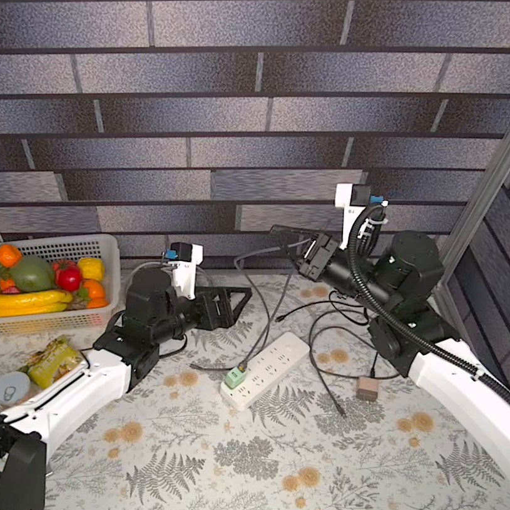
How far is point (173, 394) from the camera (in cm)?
100.2
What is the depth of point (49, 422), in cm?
49.5
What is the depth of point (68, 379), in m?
0.559
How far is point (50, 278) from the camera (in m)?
1.111
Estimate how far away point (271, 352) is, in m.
1.038
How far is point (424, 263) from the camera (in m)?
0.535
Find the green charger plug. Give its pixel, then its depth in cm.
(233, 378), 94.1 cm
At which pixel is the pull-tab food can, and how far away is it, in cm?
(11, 388), 94.0 cm
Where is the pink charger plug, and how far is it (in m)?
(367, 387), 0.987 m
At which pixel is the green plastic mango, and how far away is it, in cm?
(31, 273), 109.7 cm
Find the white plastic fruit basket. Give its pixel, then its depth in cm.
(21, 285), 107.6 cm
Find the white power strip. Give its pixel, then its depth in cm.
(290, 348), 105.5 cm
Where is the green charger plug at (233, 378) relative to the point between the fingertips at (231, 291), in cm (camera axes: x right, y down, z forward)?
1.2, 17.4, 12.3
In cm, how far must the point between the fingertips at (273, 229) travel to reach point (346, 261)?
12.0
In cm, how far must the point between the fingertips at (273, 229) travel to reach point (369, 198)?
13.9
